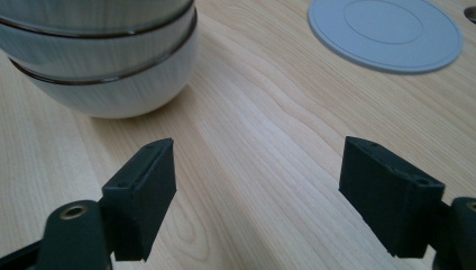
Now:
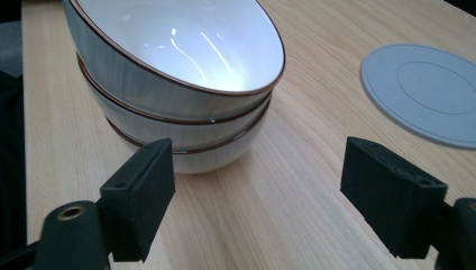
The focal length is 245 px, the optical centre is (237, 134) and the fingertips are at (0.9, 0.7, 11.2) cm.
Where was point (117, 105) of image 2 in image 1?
[4, 25]
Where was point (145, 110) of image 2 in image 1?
[41, 27]
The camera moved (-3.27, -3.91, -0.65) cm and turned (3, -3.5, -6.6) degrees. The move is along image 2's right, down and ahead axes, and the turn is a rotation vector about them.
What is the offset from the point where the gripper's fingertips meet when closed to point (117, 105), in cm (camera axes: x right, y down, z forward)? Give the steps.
Match in image 1: (4, 25)
Lens distortion: too large to triangulate
Depth by eye ≈ 11.6 cm
Right of the camera = (x − centre x) × depth / focal length = (117 − 237) × 11.6 / 245 = -5.7 cm
Down from the camera = (y − centre y) × depth / focal length = (105 − 134) × 11.6 / 245 = -1.4 cm
Offset = (right, down, depth) − fingertips = (-5.7, -1.4, 11.6) − (0.9, 0.7, 11.2) = (-6.6, -2.1, 0.4) cm
Between the fingers? no
